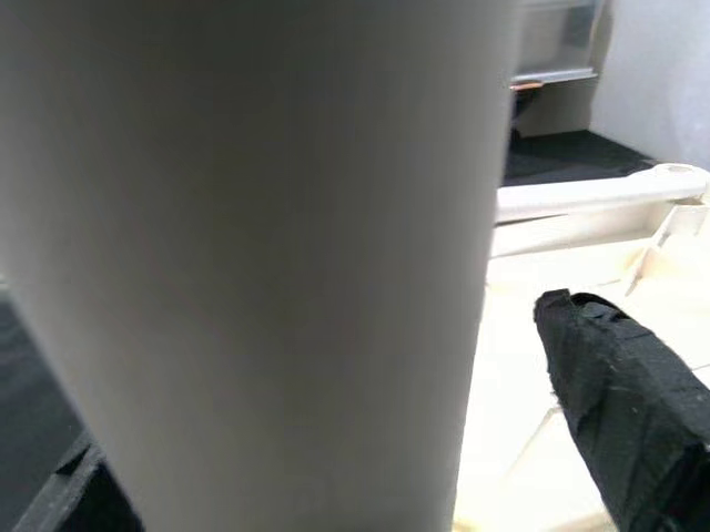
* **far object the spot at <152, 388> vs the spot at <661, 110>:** spot at <661, 110>
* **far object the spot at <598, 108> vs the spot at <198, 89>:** spot at <598, 108>
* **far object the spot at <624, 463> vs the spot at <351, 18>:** spot at <624, 463>
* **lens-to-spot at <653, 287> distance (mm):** 357
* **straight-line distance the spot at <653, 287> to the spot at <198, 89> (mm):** 410
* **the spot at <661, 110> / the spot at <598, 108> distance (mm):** 109
